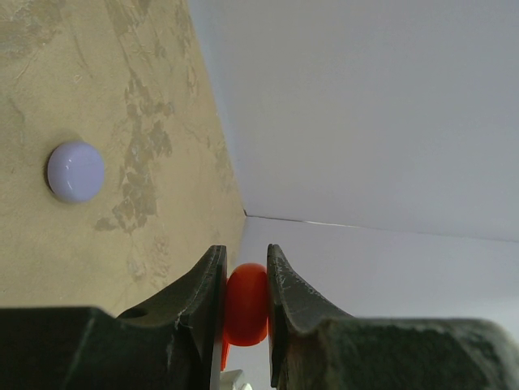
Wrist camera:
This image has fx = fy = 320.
the lilac disc measured width	4.3 cm
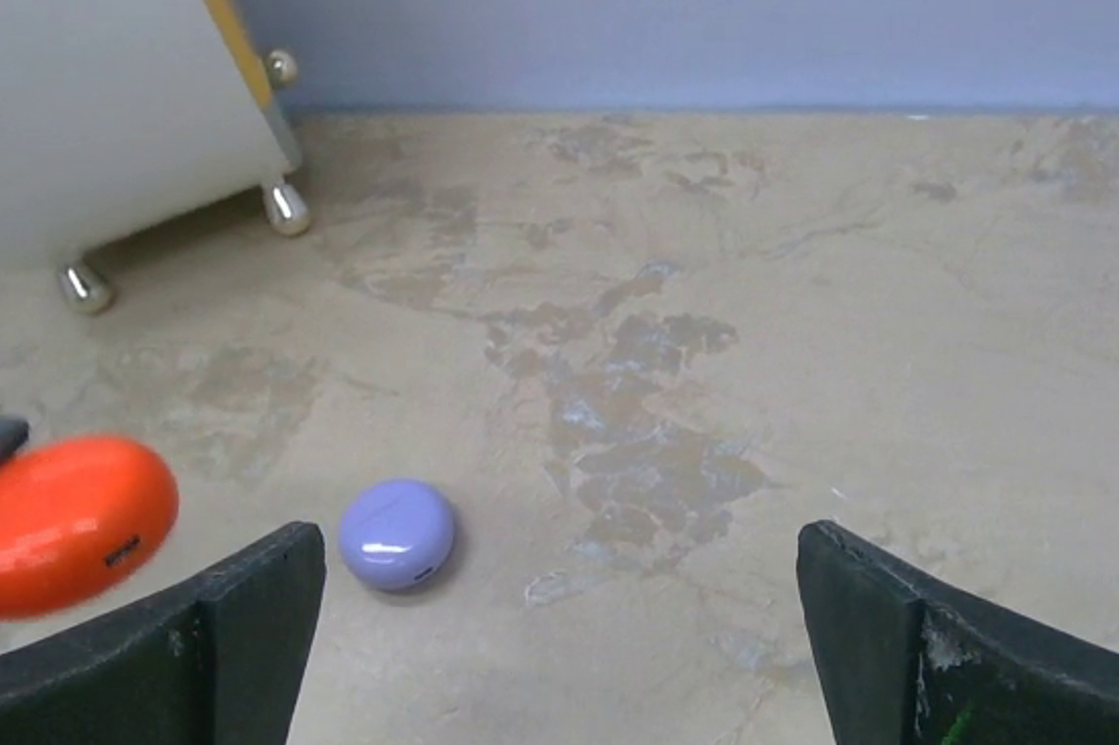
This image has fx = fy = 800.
the lilac round case measured width	4.9 cm
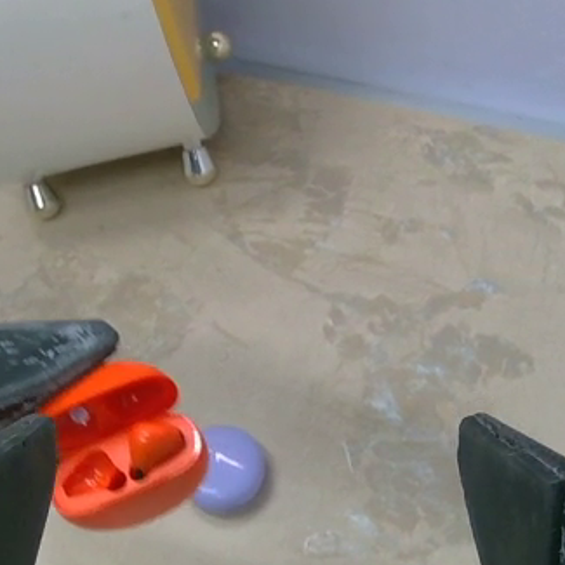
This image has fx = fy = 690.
the tiny red-orange earbud at (155, 442) measured width	1.6 cm
